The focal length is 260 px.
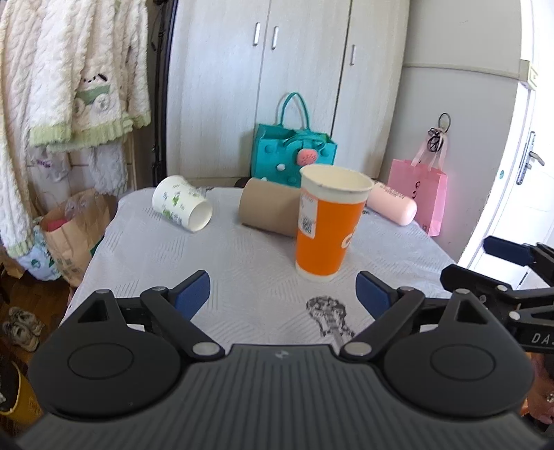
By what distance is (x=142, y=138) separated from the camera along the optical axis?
1066mm

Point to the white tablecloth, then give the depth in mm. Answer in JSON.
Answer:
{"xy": [222, 256], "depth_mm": 345}

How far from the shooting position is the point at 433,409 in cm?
3.4

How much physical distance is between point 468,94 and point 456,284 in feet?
3.27

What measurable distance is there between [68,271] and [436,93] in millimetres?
1696

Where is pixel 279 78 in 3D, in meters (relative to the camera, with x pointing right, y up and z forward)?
(0.000, 0.535, 0.924)

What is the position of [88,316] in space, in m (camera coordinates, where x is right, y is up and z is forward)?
(-0.070, -0.038, 0.070)

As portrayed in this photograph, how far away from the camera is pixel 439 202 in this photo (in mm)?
861

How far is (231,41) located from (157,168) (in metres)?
0.64

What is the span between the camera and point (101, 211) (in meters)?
0.87

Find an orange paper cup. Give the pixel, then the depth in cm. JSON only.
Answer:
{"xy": [325, 222], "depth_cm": 28.0}

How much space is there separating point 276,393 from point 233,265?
11.61 inches

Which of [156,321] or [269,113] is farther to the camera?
[269,113]

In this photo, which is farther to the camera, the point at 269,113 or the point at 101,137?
the point at 269,113

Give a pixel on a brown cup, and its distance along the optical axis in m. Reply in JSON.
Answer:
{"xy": [268, 210], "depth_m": 0.384}

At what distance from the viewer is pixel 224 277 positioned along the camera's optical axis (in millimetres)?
310

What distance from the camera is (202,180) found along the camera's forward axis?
40.68 inches

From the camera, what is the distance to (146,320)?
8.5 centimetres

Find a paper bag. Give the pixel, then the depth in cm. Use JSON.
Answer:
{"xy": [74, 228], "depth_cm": 72.3}

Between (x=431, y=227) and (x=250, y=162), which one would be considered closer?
(x=431, y=227)

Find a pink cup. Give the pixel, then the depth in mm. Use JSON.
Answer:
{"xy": [391, 208], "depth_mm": 501}

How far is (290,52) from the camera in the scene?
0.88 m
